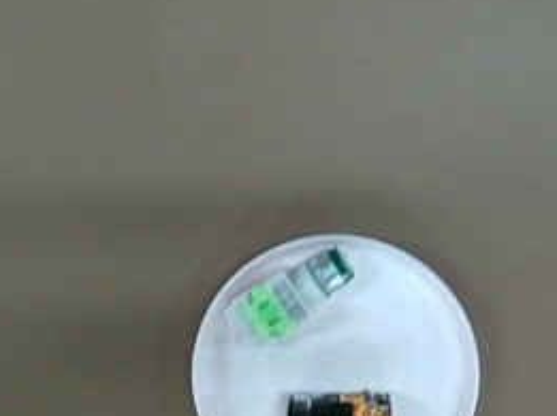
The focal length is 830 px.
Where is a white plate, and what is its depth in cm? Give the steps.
Position in the image: (395, 333)
Endpoints: (193, 374), (476, 374)
Apparent size = 476 - 193 = 283 px
Real size: about 18.2 cm
Distance = focal length * real size / apparent size = 830 * 18.2 / 283 = 53.4 cm
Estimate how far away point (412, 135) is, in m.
0.529
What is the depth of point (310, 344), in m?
0.540
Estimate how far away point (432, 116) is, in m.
0.528
